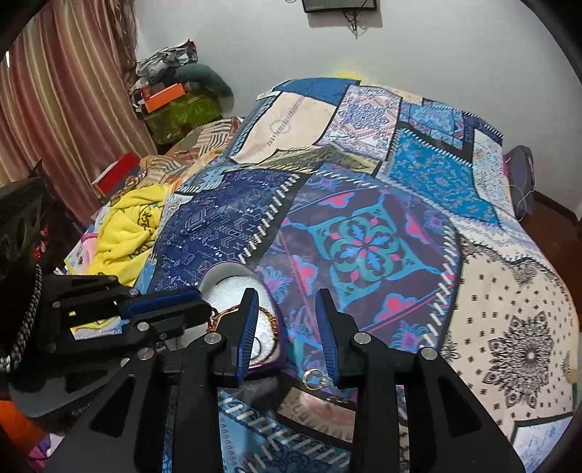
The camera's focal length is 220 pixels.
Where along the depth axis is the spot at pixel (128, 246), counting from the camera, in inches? roughly 16.3 inches
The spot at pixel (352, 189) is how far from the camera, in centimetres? roughly 25.2 centimetres
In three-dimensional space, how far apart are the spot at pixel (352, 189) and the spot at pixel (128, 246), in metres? roughly 0.462 metres
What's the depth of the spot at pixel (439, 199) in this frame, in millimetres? roughly 323 millimetres
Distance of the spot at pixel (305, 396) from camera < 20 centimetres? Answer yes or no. yes
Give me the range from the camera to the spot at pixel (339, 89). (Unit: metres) roughly 0.553 metres
